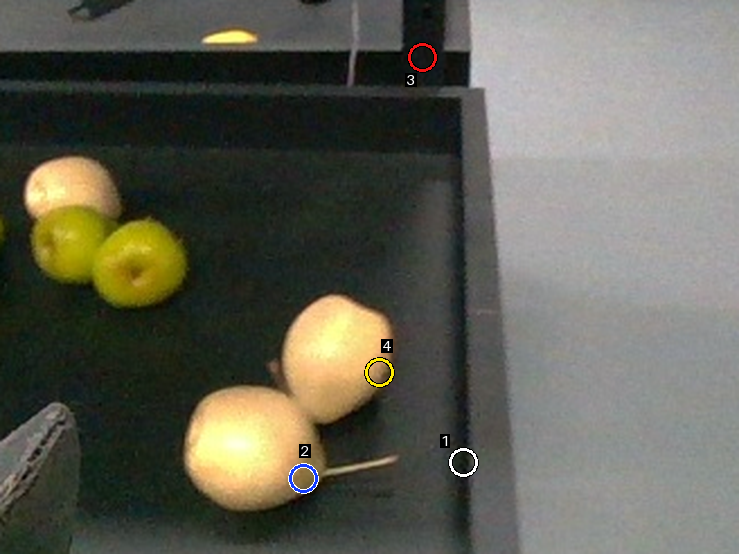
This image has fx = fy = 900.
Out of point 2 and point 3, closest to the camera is point 2.
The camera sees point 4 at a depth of 662 millimetres.
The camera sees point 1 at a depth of 634 millimetres.
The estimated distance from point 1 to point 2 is 116 millimetres.
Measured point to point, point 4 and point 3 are 447 millimetres apart.
